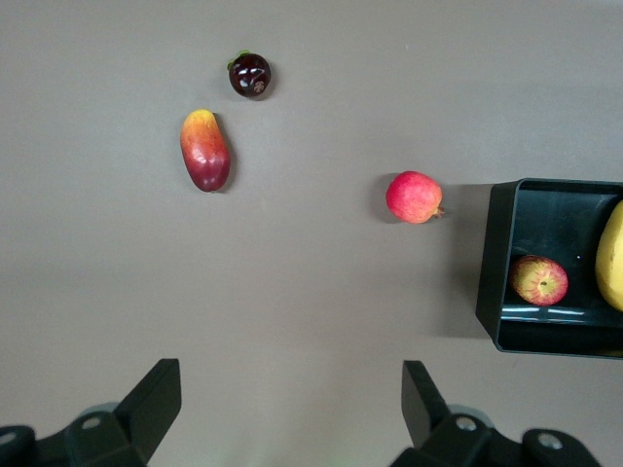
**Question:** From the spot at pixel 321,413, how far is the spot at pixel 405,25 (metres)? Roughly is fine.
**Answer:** roughly 0.65 m

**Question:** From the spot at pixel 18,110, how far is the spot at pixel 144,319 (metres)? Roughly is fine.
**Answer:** roughly 0.40 m

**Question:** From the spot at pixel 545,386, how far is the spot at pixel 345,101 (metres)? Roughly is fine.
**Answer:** roughly 0.58 m

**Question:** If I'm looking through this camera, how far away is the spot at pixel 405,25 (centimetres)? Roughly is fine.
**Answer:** That's 55 cm.

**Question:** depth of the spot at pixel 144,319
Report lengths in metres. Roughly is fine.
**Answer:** The depth is 0.65 m.

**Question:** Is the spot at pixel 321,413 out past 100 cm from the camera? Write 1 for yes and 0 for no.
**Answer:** 0

